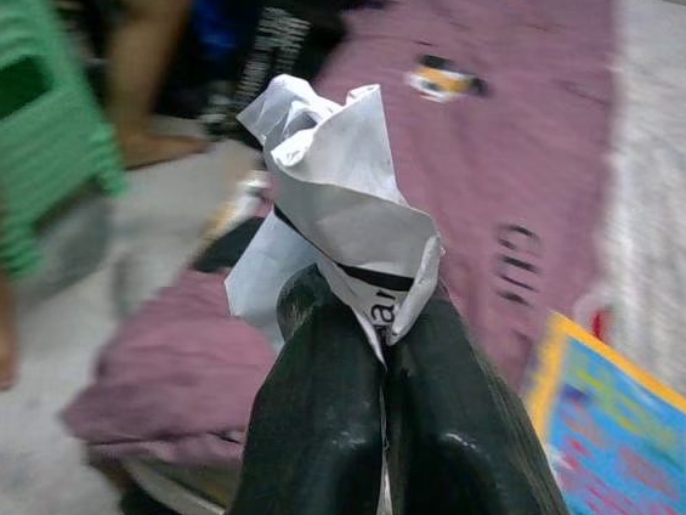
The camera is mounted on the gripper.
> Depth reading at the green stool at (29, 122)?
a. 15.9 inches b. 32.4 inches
b.
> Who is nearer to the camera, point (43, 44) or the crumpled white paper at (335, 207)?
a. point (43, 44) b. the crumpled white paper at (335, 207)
b.
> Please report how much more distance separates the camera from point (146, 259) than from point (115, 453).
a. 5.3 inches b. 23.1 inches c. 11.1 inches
b.
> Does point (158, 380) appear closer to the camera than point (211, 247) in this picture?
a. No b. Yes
b.
